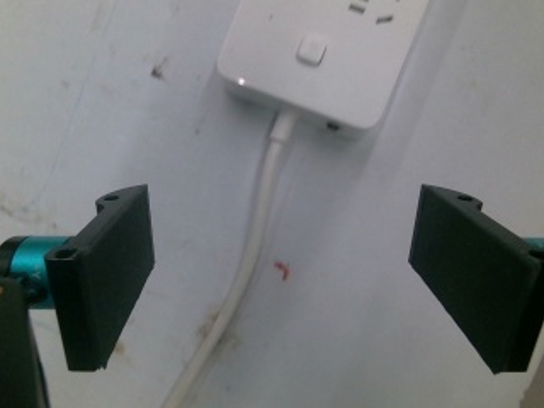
What's the depth to the point at x=300, y=340? 21.2 cm.
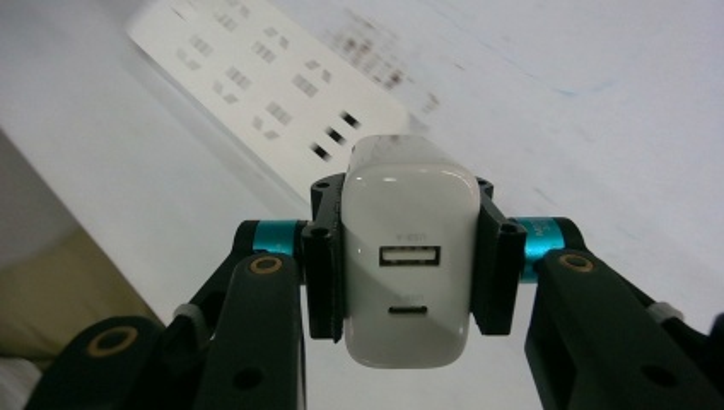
What's the depth to the point at x=169, y=238? 27.0 cm.
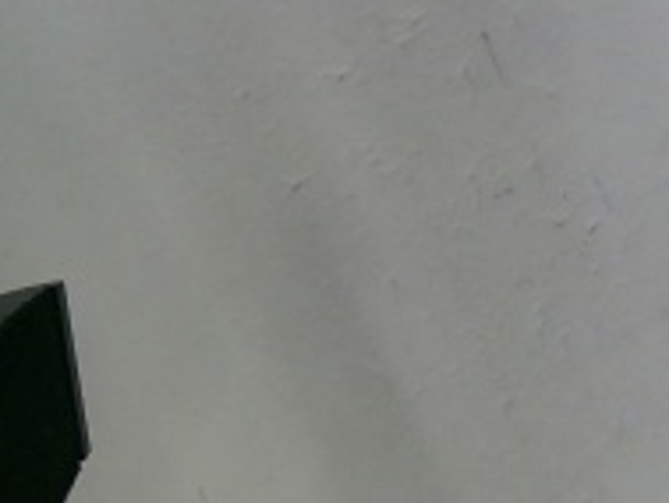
What's the depth to the point at x=8, y=246? 21.3 cm.
